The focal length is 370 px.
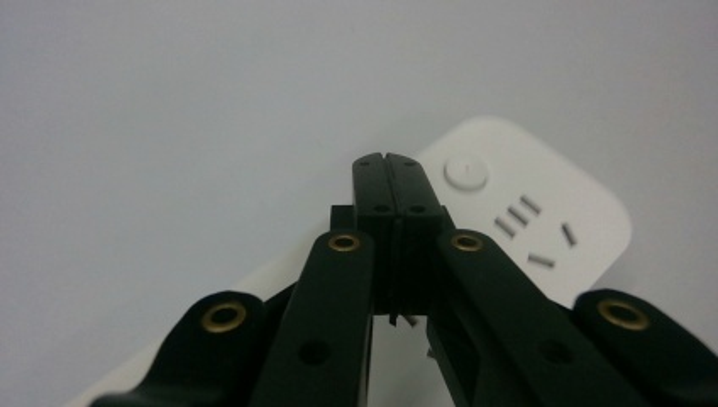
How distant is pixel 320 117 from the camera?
18.6 centimetres

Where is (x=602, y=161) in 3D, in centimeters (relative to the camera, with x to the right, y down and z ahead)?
(10.9, -1.9, 16.4)

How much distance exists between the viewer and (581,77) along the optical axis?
0.192m

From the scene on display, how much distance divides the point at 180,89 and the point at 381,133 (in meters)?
0.117

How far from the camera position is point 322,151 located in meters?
0.174

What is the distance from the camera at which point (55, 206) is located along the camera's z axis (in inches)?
6.56

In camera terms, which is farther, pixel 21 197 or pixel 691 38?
pixel 691 38

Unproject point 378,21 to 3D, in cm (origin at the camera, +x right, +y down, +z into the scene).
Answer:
(1.2, -11.2, 22.5)

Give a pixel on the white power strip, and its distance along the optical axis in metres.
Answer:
[542, 211], 0.119 metres

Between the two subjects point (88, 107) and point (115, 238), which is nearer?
point (115, 238)

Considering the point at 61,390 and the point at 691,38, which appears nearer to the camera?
the point at 61,390

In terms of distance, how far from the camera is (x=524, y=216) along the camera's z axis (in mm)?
118

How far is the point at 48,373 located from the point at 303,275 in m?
0.125

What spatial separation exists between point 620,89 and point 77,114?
28.7 centimetres

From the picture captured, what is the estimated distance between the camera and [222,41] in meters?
0.223

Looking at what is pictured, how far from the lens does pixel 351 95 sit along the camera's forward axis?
19.3 cm

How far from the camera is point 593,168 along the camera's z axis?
163 mm
